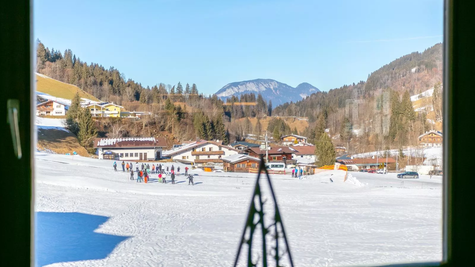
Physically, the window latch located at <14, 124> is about one hundred twenty millimetres in length.
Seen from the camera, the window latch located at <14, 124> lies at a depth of eight hundred eighty-eight millimetres.
